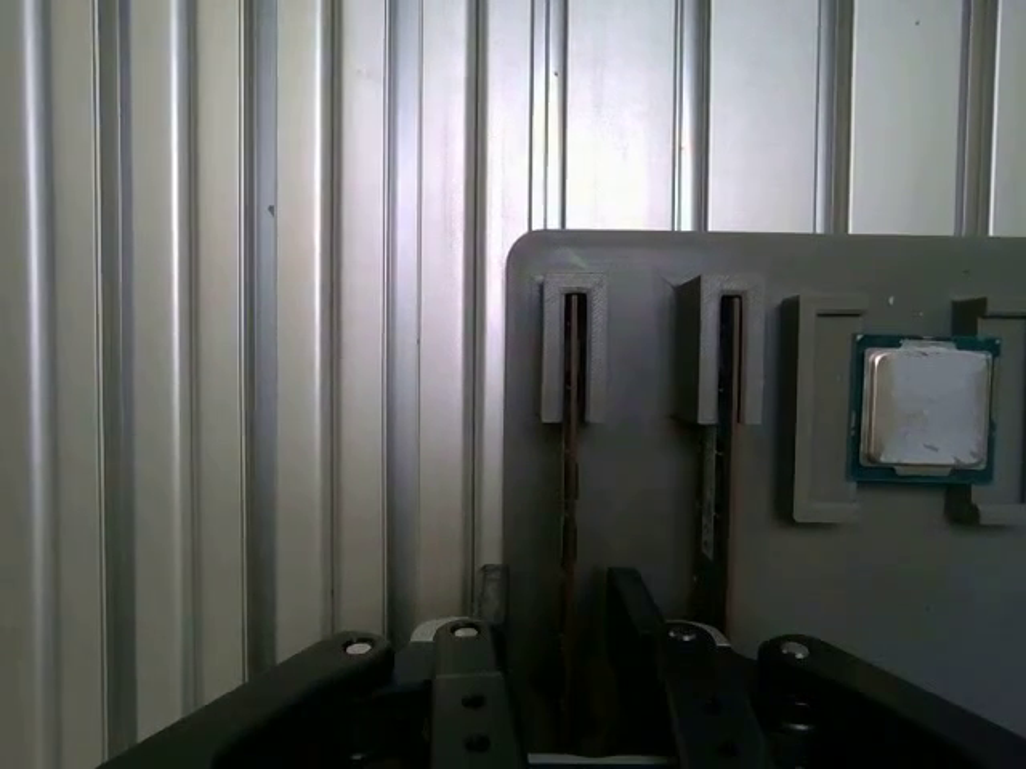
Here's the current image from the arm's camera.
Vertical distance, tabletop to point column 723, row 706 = 3.4 inches.
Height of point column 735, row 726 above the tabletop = 3.6 inches.
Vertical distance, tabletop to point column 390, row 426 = 0.0 inches.
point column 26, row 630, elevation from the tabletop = 0.0 inches.
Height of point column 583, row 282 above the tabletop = 1.0 inches.
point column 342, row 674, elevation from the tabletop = 3.0 inches.
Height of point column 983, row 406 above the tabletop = 0.7 inches.
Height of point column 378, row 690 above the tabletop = 2.8 inches.
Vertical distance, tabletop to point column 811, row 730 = 2.8 inches.
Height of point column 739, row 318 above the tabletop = 1.0 inches.
